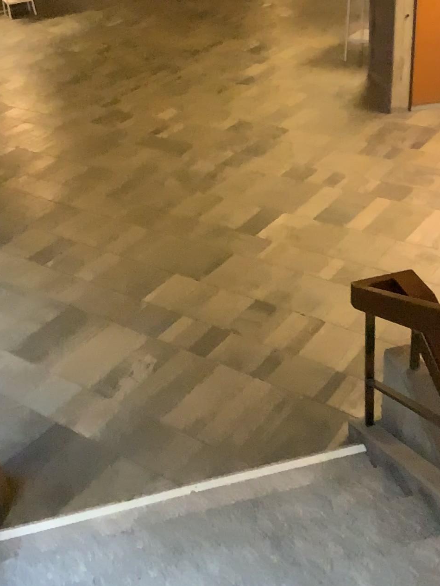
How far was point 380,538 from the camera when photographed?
2.81 metres

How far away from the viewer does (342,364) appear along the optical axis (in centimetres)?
449

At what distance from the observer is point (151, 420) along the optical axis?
426 centimetres

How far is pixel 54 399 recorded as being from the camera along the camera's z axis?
14.7ft

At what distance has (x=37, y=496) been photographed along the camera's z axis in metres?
3.78

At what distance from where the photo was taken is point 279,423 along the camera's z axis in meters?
4.11

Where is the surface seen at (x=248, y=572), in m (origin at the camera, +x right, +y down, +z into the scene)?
(0.11, 1.04, 2.75)

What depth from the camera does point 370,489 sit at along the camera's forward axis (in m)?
3.23

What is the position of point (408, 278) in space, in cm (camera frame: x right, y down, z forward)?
(85, -7, 330)

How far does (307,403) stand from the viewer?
4.23 m

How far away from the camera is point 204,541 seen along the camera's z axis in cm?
307

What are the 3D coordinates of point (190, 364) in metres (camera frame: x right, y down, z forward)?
(-0.19, 0.45, 4.68)
